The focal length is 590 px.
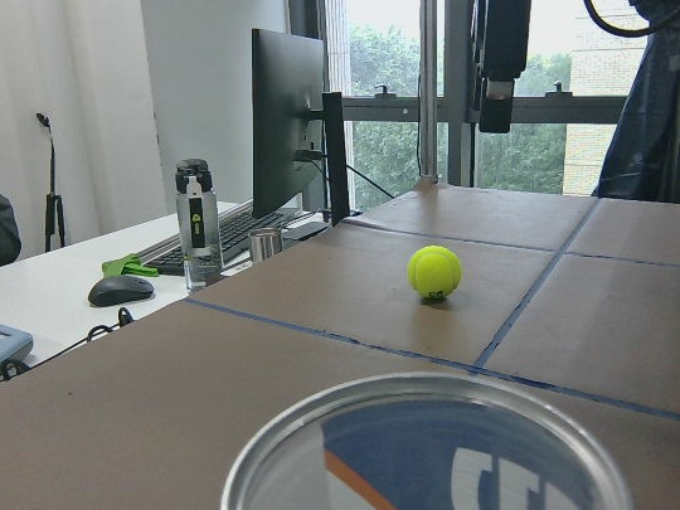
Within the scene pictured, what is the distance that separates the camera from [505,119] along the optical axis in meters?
0.403

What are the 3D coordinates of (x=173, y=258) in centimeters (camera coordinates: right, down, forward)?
(-34.9, 0.8, 123.9)

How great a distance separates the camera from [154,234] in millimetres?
1476

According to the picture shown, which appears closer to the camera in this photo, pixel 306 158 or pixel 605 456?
pixel 605 456

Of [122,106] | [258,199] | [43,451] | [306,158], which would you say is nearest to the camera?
[43,451]

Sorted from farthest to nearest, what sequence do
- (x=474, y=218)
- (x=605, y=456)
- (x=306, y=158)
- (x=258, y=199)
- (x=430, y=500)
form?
(x=306, y=158) > (x=474, y=218) > (x=258, y=199) > (x=605, y=456) > (x=430, y=500)

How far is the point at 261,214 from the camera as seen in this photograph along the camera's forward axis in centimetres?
105.9

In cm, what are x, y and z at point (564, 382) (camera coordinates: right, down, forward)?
(20.9, 11.8, 54.0)

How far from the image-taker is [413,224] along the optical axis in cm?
109.1

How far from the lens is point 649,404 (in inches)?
19.58

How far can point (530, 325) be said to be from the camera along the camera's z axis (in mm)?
656

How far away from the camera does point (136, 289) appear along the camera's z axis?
1.058m

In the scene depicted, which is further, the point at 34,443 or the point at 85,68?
the point at 85,68

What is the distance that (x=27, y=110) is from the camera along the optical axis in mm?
2715

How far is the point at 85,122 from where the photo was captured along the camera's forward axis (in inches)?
104.47

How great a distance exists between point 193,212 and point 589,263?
65.1cm

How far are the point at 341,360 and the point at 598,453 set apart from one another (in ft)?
0.839

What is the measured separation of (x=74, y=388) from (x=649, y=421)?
517 millimetres

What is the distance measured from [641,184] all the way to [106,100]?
7.279 ft

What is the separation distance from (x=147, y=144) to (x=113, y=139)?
19.7 cm

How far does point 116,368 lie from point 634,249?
29.40 inches

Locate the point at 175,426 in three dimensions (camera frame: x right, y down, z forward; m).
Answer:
(-0.139, 0.145, 0.504)

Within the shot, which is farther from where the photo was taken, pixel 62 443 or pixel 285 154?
pixel 285 154
